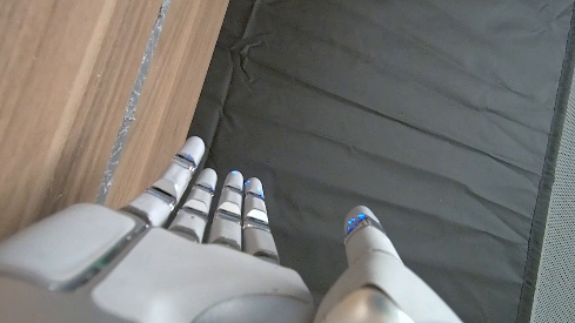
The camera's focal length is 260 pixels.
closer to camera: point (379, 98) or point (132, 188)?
Point (132, 188).
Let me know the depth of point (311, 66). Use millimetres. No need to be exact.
585 mm.
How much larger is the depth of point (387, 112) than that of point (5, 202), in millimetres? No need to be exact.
478 mm.
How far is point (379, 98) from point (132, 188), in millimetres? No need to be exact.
518 mm.
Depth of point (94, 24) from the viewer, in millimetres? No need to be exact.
169 mm.
